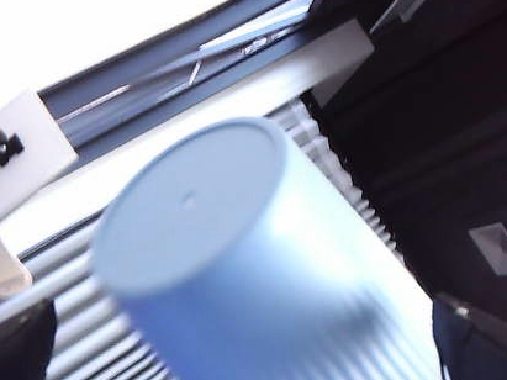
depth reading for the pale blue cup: 0.13 m.
